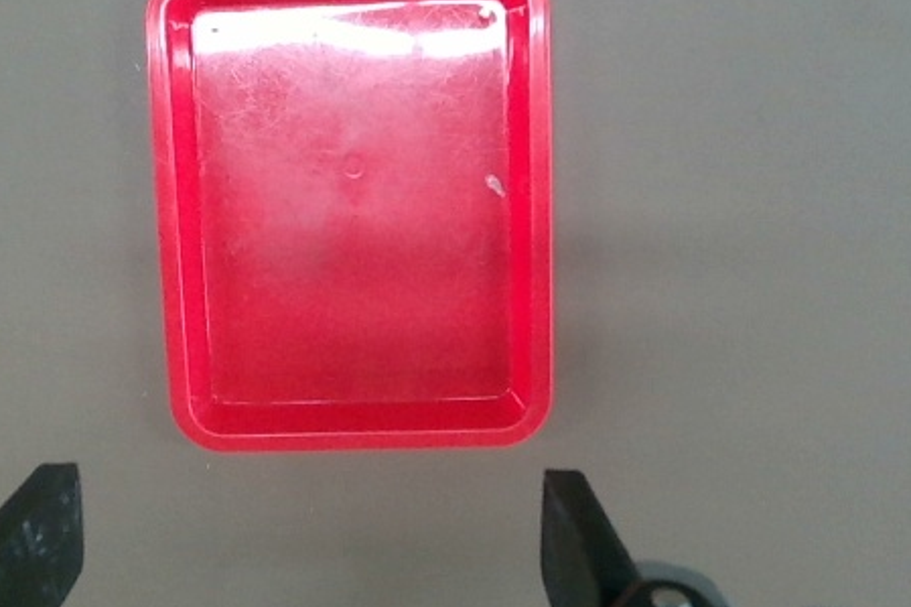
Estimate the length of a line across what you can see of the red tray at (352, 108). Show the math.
Physical size ≈ 26.2 cm
Edges: (158, 212), (547, 196)
Size in the image = √((547 − 158)² + (212 − 196)²) = 389 px
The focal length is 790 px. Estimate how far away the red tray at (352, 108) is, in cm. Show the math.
Depth = focal length × physical size ÷ size in the image = 790 × 26.2 ÷ 389 = 53.2 cm
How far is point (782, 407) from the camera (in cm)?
56.3
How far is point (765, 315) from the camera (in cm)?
55.6
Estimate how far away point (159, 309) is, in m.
0.570
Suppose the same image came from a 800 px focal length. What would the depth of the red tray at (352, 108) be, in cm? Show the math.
Depth = focal length × physical size ÷ size in the image = 800 × 26.2 ÷ 389 = 53.9 cm
